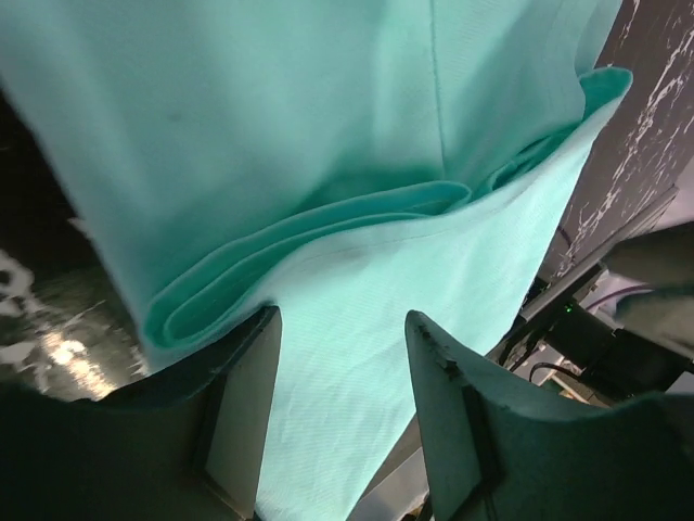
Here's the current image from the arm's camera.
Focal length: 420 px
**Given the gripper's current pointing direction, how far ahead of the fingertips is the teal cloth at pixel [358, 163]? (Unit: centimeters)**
3.6 centimeters.

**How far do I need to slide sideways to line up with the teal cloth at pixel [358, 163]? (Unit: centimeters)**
Right 0.5 centimeters.

